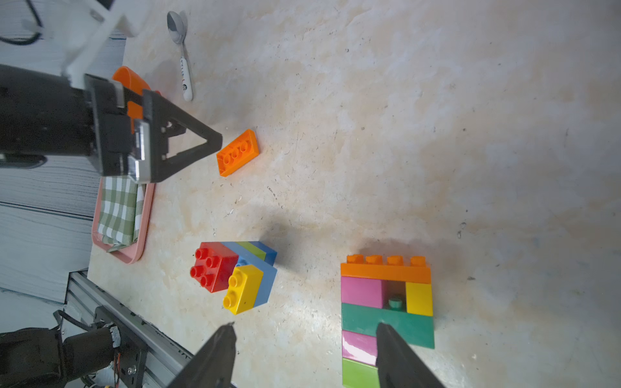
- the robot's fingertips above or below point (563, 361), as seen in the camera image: Above
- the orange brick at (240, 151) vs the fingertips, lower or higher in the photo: Higher
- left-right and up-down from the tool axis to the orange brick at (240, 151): Left 3 in and up 1 in
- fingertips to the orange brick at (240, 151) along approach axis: 8 in
